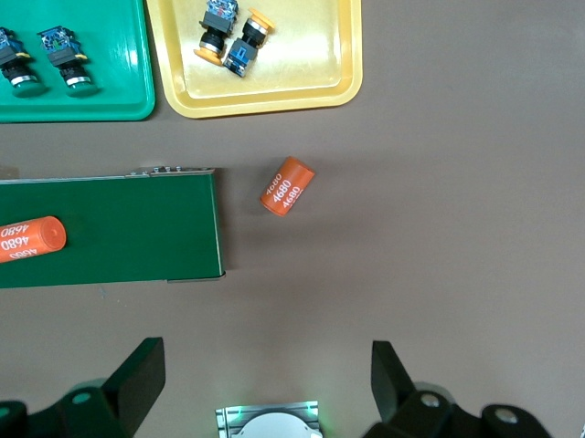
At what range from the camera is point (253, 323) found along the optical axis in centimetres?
61.4

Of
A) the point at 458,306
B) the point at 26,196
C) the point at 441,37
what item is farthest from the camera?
the point at 458,306

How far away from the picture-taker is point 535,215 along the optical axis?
58.1 cm

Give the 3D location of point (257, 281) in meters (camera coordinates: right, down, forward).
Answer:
(-0.062, 0.102, 0.589)

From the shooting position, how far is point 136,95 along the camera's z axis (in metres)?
0.488

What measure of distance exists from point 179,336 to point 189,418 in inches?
7.43

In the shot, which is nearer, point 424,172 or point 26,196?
point 26,196

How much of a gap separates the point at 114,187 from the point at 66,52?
0.587 ft

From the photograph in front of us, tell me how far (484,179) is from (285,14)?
0.387 meters

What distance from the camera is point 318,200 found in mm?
552

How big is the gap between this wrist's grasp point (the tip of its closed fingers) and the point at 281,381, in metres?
0.550

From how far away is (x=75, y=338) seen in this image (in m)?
0.604

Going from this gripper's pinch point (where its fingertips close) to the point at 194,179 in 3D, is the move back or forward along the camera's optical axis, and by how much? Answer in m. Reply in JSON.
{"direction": "forward", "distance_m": 0.301}

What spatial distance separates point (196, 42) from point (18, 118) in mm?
259

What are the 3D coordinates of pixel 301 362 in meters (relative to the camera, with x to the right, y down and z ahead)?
(0.012, 0.261, 0.646)

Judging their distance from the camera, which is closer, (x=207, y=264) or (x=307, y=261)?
(x=207, y=264)

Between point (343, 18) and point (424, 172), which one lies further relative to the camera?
point (424, 172)

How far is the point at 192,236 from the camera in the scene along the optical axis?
0.489m

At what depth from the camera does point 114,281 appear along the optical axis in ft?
1.635

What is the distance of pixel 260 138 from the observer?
1.698ft

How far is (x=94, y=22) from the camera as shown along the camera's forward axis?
0.459 m

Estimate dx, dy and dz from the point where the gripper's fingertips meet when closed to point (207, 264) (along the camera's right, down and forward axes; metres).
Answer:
(-0.113, 0.003, 0.340)

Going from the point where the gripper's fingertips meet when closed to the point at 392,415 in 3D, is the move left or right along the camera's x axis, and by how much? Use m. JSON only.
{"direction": "right", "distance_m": 0.041}

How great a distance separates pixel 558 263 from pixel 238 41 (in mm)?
635

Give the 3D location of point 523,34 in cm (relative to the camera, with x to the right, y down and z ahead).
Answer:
(32.1, -26.2, 49.2)

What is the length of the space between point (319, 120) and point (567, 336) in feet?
2.036

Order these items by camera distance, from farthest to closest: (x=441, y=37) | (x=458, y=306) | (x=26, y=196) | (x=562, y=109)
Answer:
1. (x=458, y=306)
2. (x=562, y=109)
3. (x=441, y=37)
4. (x=26, y=196)
